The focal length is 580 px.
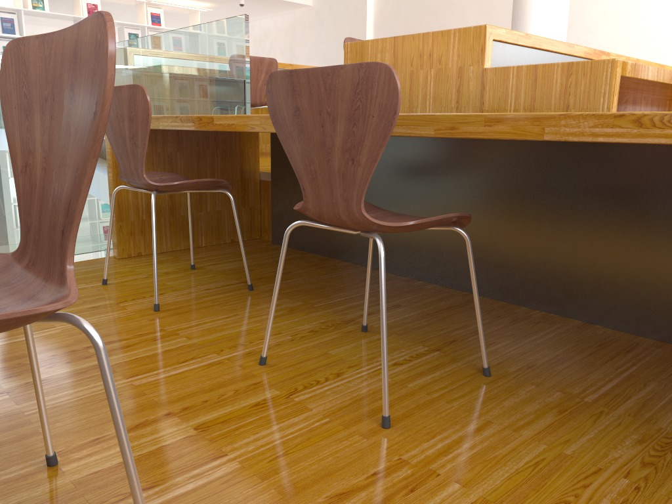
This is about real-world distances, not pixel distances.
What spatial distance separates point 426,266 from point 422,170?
0.36 m

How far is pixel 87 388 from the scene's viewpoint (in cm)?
130

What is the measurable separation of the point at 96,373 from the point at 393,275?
1.24m

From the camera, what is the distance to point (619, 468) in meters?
1.02

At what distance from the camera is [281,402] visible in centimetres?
124

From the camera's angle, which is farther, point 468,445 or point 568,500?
point 468,445

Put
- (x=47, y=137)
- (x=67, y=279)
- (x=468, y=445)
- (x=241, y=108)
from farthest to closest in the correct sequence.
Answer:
1. (x=241, y=108)
2. (x=468, y=445)
3. (x=47, y=137)
4. (x=67, y=279)

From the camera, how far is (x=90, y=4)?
7.81 m

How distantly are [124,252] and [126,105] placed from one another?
2.99ft

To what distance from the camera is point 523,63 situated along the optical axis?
238 centimetres

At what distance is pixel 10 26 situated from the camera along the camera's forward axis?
720 centimetres

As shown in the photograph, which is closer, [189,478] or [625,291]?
[189,478]

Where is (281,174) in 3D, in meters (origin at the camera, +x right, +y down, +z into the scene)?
(-0.26, -0.37, 2.78)

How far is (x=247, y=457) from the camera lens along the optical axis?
1.04m

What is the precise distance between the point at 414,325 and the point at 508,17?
5.93 m

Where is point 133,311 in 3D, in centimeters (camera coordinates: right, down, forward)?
(-64, 19, 183)

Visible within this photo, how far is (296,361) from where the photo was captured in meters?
1.46

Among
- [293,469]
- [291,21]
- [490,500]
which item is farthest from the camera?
[291,21]

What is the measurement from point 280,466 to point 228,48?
2507 millimetres

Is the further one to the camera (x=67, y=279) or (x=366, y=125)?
(x=366, y=125)

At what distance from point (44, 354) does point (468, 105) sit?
5.54 feet

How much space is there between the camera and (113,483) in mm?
954

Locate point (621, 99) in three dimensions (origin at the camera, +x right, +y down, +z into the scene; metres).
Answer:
(1.46, -0.78, 2.98)
